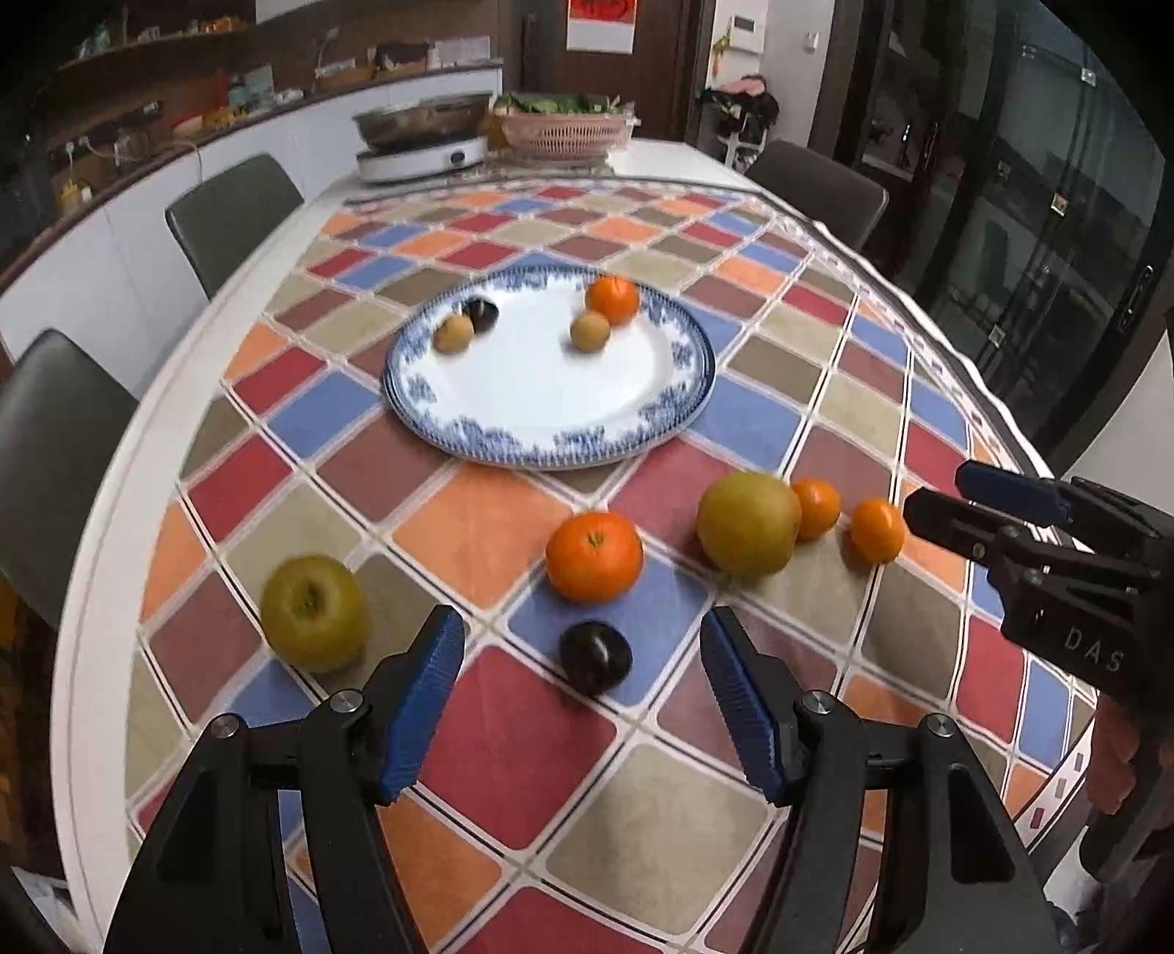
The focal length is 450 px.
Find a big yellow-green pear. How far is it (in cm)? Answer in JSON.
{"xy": [748, 524], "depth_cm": 17.5}
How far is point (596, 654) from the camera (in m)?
0.16
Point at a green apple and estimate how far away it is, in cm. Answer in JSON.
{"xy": [315, 624], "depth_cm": 14.2}
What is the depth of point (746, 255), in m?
0.43
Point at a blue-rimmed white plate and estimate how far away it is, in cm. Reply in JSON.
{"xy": [542, 455], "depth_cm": 22.6}
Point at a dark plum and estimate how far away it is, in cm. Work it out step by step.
Location: (594, 654)
Endpoints: (565, 629), (620, 684)
Apparent size = √((620 - 565)² + (684 - 629)²) = 78 px
Actual size ≈ 3.0 cm
Distance from the camera = focal length × actual size / apparent size = 450 × 3.0 / 78 = 17.3 cm
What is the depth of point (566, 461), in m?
0.22
